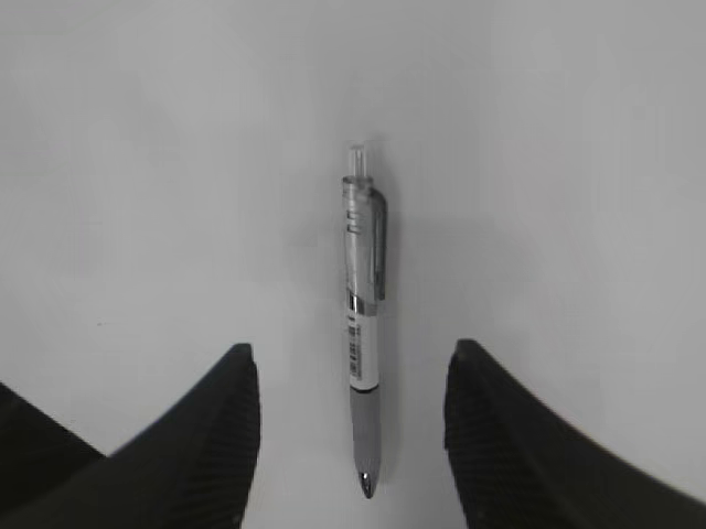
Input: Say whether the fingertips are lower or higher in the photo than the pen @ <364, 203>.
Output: In the photo, the fingertips appear lower than the pen @ <364, 203>.
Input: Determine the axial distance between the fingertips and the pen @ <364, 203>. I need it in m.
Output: Depth-wise, along the approach, the pen @ <364, 203> lies in front of the fingers by 0.081 m.
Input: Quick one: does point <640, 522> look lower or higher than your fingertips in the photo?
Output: In the photo, point <640, 522> appears lower than the fingertips.
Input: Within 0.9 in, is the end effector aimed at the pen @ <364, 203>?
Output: Yes
